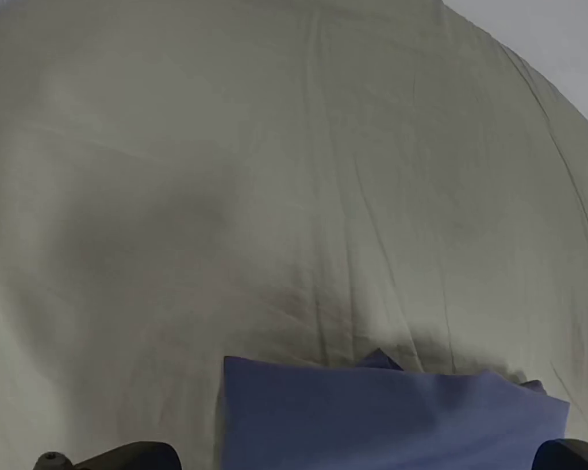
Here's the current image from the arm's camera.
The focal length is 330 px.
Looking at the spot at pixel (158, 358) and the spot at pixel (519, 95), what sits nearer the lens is the spot at pixel (158, 358).
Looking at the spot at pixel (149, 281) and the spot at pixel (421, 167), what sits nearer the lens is the spot at pixel (149, 281).
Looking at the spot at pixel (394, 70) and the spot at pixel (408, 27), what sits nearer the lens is the spot at pixel (394, 70).
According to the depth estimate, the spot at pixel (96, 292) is 5.4 in from the camera.
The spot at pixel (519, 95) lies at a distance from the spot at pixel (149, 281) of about 17.3 in.
